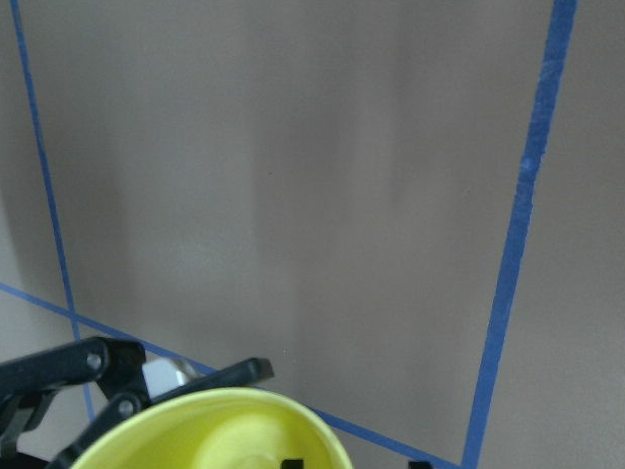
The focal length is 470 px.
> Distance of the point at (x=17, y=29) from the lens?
37.8 cm
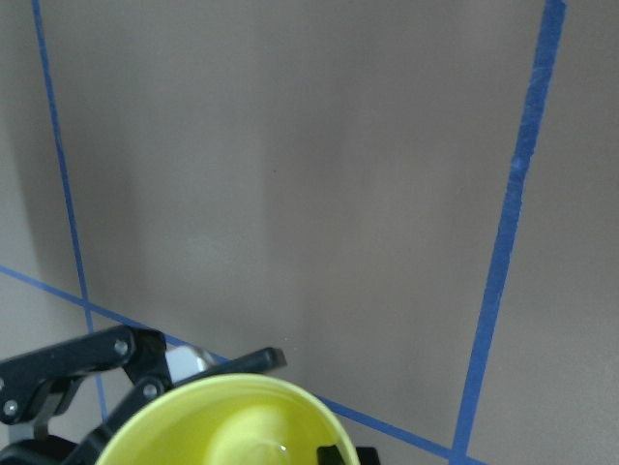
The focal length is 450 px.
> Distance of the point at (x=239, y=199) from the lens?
33.7 cm
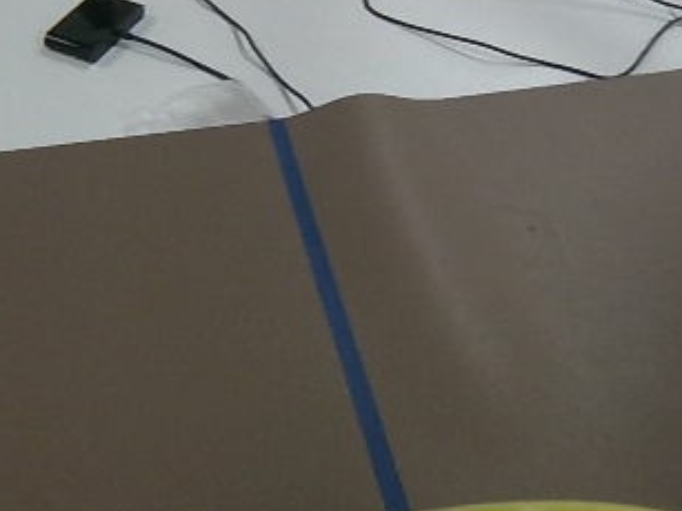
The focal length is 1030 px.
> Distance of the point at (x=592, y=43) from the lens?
75.2 cm
